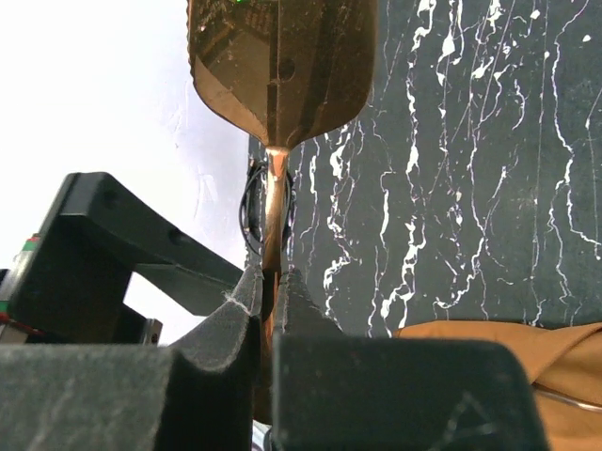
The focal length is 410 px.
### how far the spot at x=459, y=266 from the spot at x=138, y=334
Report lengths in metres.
0.280 metres

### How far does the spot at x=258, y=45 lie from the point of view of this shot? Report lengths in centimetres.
10.2 centimetres

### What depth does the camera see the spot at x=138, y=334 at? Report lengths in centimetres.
20.9 centimetres

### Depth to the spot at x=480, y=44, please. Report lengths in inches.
14.2 inches

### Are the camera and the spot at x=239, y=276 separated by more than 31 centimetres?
no

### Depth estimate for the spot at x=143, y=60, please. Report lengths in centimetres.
64.9 centimetres

